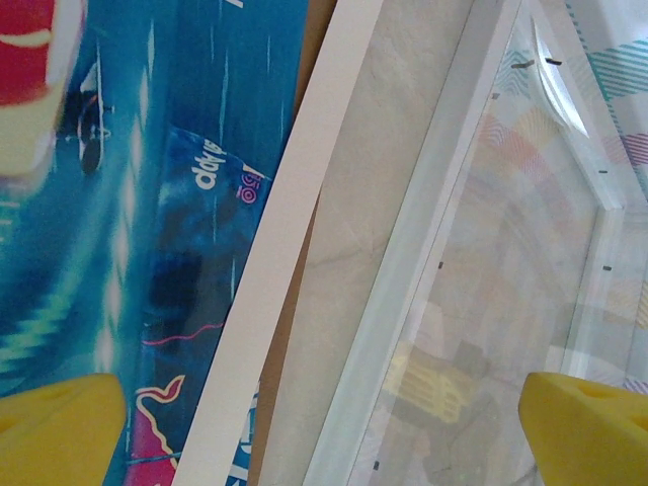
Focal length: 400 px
depth offset the spot at [502, 251] relative to the spot at [223, 210] (metres) = 0.165
depth offset the spot at [646, 319] relative to the spot at [148, 361] (metres) = 0.539
depth offset the spot at [299, 402] relative to the spot at [100, 216] (metres) = 0.066
range to the spot at [390, 309] (metres) = 0.233
